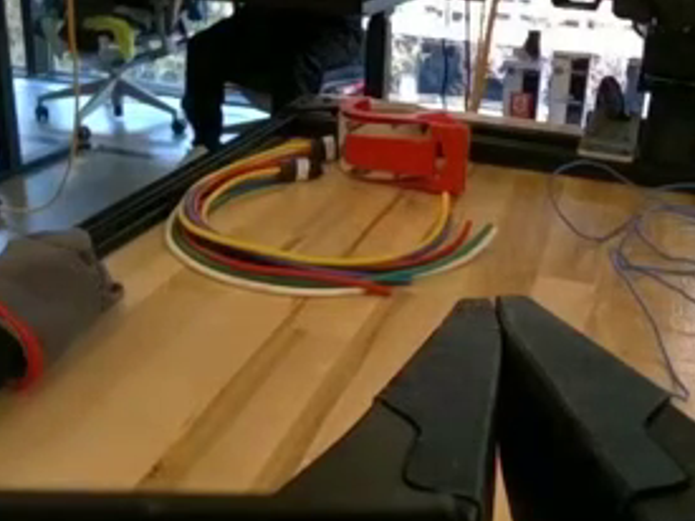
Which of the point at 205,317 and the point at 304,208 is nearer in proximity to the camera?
the point at 205,317

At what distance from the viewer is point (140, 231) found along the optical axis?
586 millimetres

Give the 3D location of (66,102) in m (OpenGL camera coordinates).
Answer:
(-1.351, 0.769, -3.994)

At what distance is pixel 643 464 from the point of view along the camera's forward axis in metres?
0.061

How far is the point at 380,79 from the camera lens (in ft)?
8.259

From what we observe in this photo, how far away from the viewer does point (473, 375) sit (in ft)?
0.254

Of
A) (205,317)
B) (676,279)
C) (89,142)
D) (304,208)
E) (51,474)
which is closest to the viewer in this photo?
(51,474)

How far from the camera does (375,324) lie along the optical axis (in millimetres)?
482

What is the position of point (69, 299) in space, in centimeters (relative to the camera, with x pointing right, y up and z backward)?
(-14.1, -1.9, -43.0)

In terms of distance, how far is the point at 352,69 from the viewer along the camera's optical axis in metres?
2.668

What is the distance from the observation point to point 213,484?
1.159 feet

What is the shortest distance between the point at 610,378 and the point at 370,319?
1.344 ft

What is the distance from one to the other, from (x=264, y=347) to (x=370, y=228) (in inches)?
7.06

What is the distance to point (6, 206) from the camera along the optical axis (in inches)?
116.95

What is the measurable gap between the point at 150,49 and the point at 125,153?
20.15 inches

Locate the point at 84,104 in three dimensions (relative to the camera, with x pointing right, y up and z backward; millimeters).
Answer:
(-1249, 747, -3937)

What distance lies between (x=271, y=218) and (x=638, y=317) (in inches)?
10.79

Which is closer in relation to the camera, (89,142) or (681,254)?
(681,254)

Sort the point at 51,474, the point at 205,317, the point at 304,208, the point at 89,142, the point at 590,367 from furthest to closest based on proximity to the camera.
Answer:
the point at 89,142 > the point at 304,208 > the point at 205,317 > the point at 51,474 > the point at 590,367

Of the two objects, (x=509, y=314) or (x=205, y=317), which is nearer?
(x=509, y=314)

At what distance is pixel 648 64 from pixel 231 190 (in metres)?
0.367

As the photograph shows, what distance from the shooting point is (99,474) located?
0.357 m

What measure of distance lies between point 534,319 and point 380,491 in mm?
39
